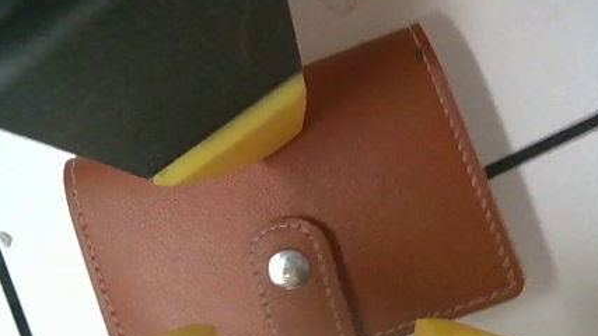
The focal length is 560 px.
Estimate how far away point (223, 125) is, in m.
0.101
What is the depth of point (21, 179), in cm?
17.4
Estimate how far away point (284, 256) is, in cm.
13.4
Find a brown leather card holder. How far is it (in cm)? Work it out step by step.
Position in the image: (313, 254)
Endpoints: (103, 312), (477, 161)
Apparent span = √((477 - 103)² + (312 - 161)²) = 403 px
Actual span ≈ 10.4 cm
Depth = focal length × actual span / apparent span = 560 × 10.4 / 403 = 14.5 cm
